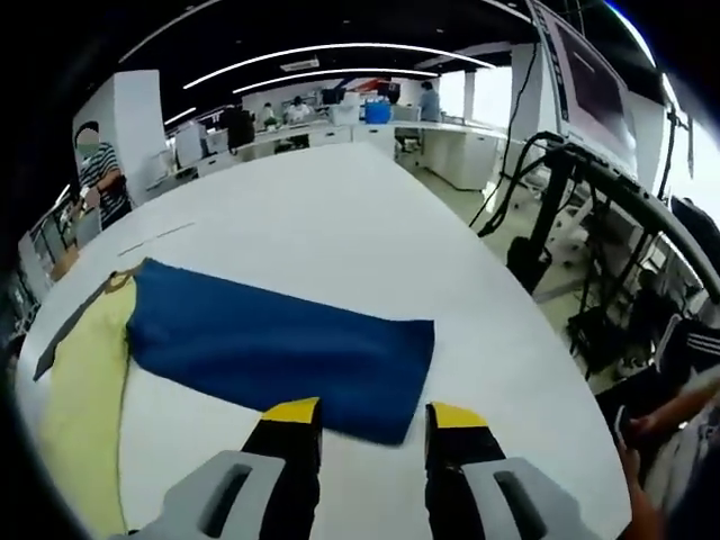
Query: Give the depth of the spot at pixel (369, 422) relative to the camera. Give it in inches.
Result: The spot at pixel (369, 422) appears at a camera distance of 4.7 inches.
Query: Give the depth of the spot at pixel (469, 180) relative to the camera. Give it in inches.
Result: The spot at pixel (469, 180) appears at a camera distance of 94.2 inches.
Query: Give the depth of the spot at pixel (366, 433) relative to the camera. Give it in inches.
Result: The spot at pixel (366, 433) appears at a camera distance of 4.6 inches.
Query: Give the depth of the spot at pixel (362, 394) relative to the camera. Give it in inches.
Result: The spot at pixel (362, 394) appears at a camera distance of 5.2 inches.
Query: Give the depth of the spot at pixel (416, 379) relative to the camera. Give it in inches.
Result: The spot at pixel (416, 379) appears at a camera distance of 5.4 inches.
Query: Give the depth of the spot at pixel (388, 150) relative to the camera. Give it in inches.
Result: The spot at pixel (388, 150) appears at a camera distance of 79.3 inches.
